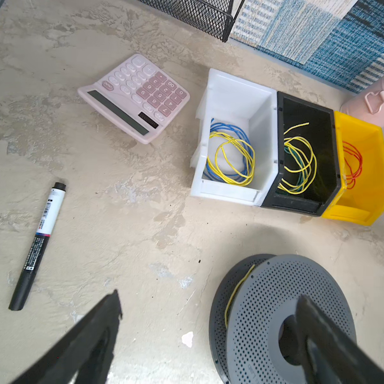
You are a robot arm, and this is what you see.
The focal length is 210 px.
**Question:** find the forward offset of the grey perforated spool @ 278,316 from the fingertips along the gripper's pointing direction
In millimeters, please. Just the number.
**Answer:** 116

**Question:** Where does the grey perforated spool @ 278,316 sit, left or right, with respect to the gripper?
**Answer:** right

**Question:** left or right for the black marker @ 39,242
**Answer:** left

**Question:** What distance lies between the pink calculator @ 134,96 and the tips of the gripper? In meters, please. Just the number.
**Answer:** 0.331

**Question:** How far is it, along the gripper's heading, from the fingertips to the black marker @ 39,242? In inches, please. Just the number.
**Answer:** 5.9

